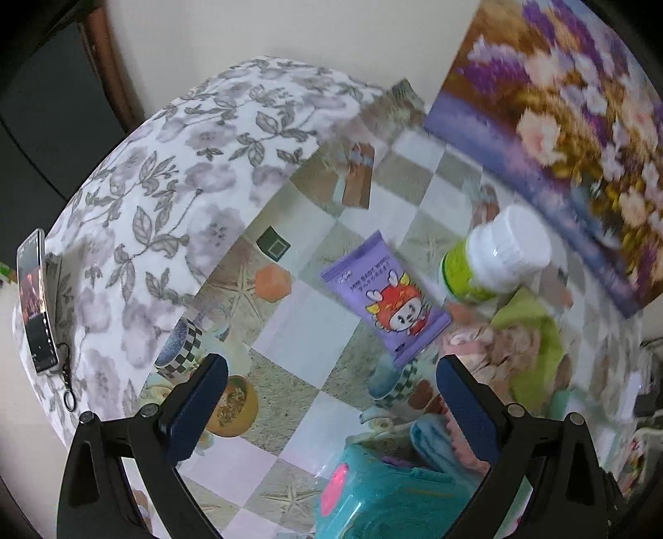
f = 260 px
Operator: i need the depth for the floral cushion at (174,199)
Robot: 0.230 m
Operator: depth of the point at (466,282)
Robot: 0.184 m
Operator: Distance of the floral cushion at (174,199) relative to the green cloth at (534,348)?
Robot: 0.403 m
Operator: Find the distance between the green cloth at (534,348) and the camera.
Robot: 0.180 m
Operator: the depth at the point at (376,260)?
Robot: 0.204 m
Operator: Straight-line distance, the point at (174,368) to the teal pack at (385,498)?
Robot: 0.172 m
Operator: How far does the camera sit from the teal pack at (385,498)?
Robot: 0.091 m
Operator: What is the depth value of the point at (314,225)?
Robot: 0.224 m
